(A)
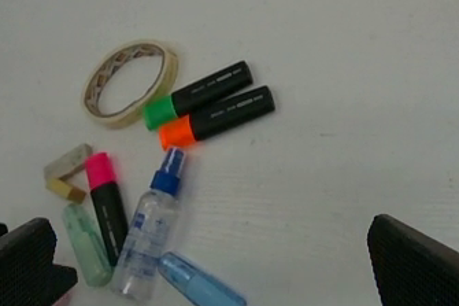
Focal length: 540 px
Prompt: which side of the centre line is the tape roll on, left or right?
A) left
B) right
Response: A

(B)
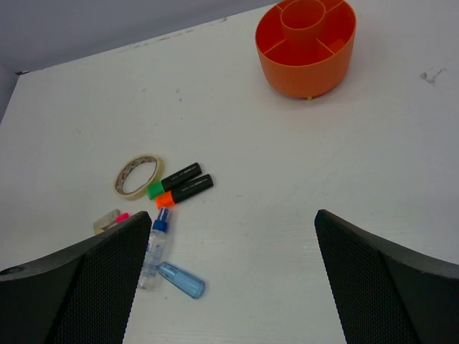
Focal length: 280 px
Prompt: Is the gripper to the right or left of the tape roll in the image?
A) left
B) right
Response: B

